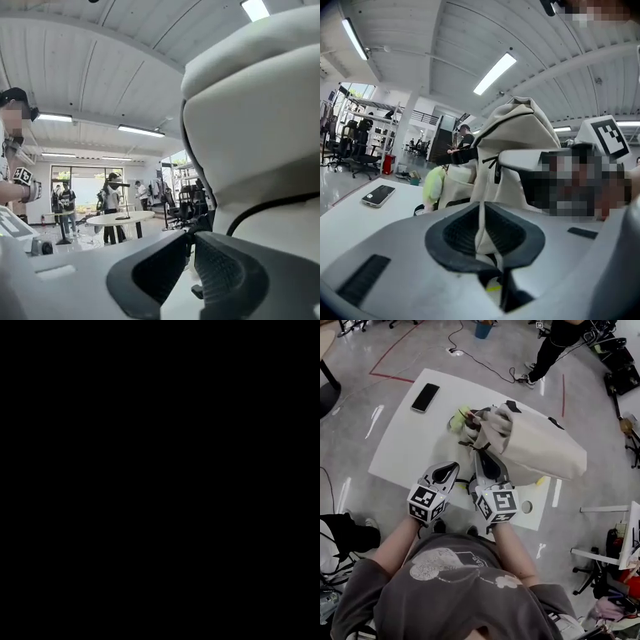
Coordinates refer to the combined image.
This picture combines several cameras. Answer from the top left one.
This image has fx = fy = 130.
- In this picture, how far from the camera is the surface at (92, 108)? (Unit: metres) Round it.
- I'd say 2.63 m.
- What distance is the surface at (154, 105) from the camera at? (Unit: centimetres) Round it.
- Approximately 270 cm.
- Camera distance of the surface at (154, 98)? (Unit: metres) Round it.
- Approximately 2.47 m.
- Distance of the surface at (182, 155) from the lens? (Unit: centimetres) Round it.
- Close to 448 cm.
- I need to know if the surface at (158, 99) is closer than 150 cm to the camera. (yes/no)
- No
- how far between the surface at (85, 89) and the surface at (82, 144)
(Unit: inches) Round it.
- The distance is about 95 in.
